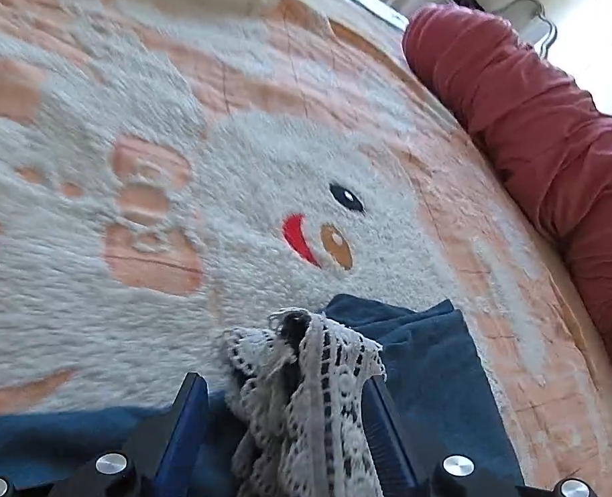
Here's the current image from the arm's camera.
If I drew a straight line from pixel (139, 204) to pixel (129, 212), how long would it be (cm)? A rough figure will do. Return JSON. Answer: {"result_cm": 1}
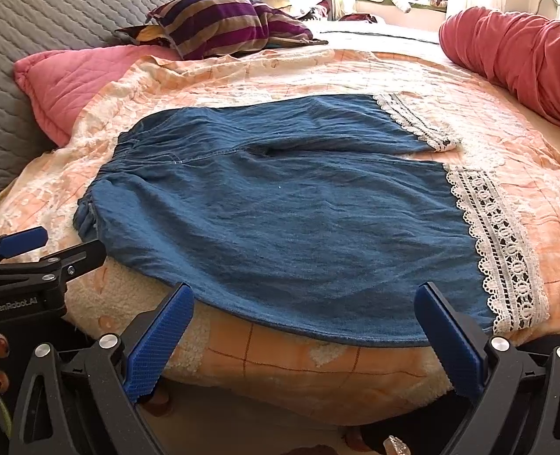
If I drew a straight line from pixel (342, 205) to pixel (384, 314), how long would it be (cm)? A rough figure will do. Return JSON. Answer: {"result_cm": 11}
